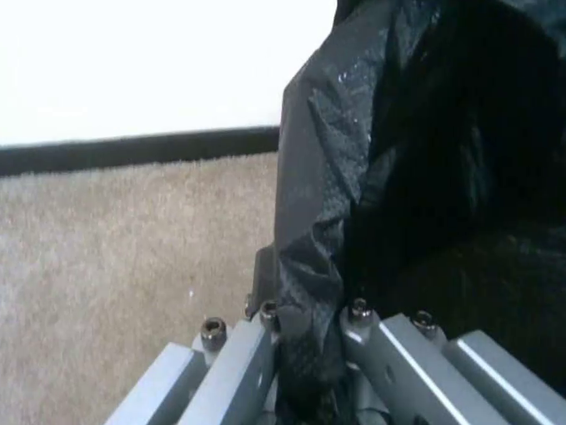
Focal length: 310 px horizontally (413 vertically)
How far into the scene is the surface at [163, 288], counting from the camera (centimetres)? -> Close to 50.2 cm.
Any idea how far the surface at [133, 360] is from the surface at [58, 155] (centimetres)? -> Best guess: 33.1 cm.
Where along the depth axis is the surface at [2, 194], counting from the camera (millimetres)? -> I'd estimate 536 mm.
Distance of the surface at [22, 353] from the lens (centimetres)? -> The surface at [22, 353] sits about 42.9 cm away.
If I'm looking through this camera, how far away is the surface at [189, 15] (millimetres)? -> The depth is 455 mm.
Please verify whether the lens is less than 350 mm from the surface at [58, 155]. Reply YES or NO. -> NO
